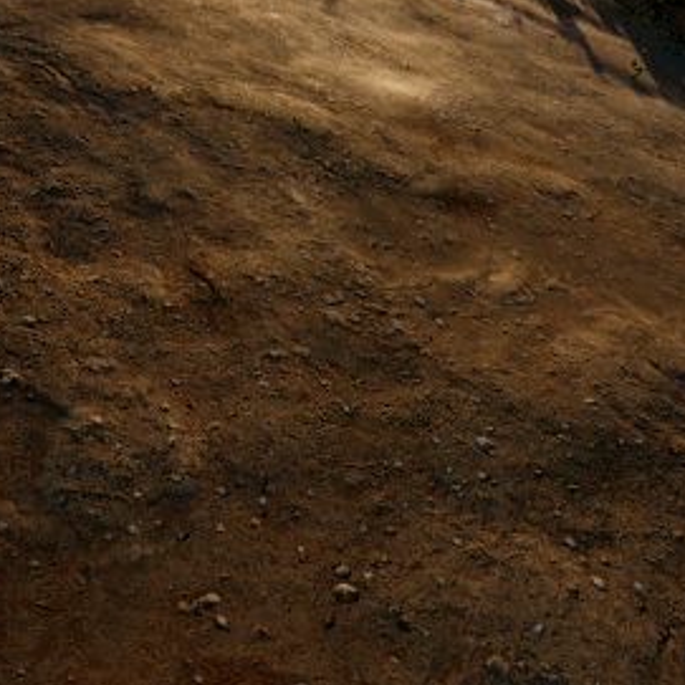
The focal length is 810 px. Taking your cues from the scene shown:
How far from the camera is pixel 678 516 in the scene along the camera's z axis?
5476 millimetres

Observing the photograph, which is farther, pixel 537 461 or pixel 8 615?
pixel 537 461

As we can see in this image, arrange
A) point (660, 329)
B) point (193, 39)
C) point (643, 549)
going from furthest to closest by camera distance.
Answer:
1. point (193, 39)
2. point (660, 329)
3. point (643, 549)

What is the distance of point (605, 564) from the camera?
16.3 ft

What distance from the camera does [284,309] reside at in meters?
5.89

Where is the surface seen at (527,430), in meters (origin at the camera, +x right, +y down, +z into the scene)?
(1.30, 0.62, 5.66)

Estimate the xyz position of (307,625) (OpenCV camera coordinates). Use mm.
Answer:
(-177, 1434, 4111)

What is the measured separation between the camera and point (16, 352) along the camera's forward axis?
4.83 m

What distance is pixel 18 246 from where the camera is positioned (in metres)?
5.52

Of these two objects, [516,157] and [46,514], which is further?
[516,157]

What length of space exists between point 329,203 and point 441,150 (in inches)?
78.4

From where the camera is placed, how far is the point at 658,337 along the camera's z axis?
7105 mm

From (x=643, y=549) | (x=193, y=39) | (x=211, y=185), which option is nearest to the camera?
(x=643, y=549)

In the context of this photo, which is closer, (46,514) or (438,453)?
(46,514)

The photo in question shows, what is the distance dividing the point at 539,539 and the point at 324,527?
1365 mm

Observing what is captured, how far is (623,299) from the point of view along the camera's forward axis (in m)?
7.46

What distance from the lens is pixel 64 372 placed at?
4805 millimetres

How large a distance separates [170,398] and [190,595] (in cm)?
131

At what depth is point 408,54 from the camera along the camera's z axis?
10.4 meters

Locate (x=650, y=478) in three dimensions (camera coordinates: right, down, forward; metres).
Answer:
(2.18, 0.96, 5.68)

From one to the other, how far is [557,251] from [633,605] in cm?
387

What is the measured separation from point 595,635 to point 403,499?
1311 millimetres

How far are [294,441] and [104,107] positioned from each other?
3.89 metres
